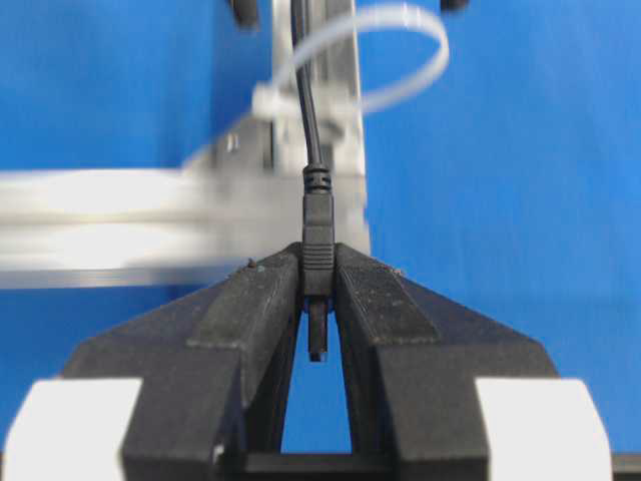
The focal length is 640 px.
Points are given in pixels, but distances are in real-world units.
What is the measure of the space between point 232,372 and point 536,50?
22.7cm

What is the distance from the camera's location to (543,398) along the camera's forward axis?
6.6 cm

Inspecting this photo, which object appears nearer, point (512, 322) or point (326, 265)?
point (326, 265)

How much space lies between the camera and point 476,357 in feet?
0.239

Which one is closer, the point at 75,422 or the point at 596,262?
the point at 75,422

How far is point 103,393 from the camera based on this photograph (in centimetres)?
6.8

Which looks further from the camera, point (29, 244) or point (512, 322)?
point (512, 322)

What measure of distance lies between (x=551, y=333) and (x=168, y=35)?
178mm

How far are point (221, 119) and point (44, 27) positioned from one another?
79mm

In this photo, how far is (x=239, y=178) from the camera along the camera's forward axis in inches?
7.84

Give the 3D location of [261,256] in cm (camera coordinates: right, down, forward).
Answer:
(-1.4, 0.6, 19.4)

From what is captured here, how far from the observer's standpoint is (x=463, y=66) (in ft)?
0.817

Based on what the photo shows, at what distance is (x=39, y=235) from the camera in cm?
19.0

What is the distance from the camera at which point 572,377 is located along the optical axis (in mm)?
214

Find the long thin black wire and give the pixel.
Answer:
(317,241)

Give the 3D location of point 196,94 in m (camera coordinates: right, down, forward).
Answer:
(-0.042, -0.053, 0.237)

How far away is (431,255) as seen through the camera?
0.735ft

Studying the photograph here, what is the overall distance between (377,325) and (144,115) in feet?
0.559
